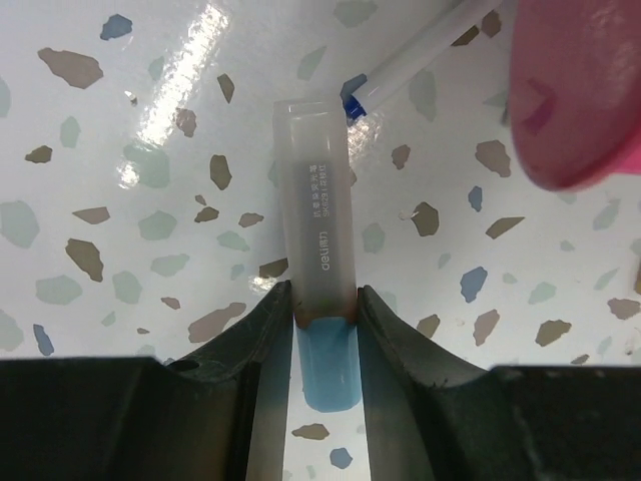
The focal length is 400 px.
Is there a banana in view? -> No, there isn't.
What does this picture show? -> Two dark gripper fingers are around a translucent grey and blue highlighter over a white speckled surface, with a white and blue pen and a pink object nearby.
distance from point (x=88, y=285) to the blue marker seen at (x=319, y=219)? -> 10.9 cm
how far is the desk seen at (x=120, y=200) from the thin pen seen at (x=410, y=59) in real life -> 12.8 cm
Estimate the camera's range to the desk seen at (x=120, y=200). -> 15.8 cm
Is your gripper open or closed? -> It is closed on an object.
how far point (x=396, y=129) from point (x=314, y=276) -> 7.1 cm
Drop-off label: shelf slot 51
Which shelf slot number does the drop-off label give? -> The label gives shelf slot 51.
